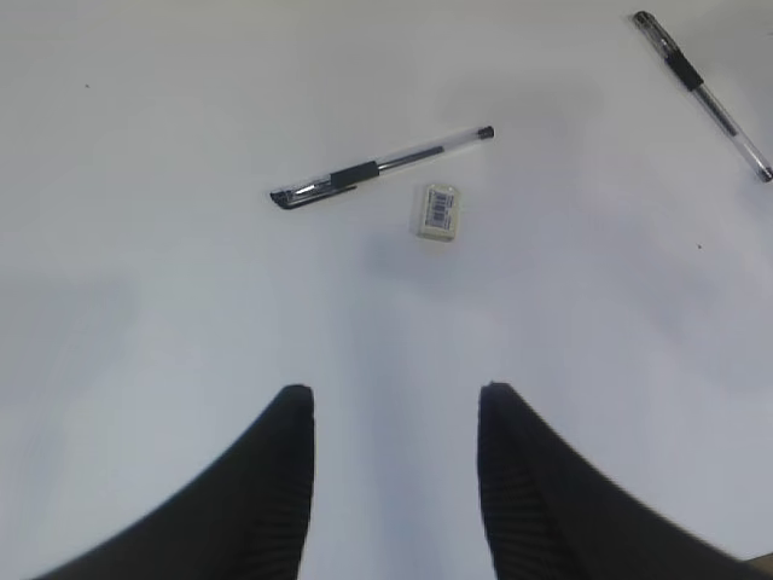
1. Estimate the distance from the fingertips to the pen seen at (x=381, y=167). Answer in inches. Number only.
11
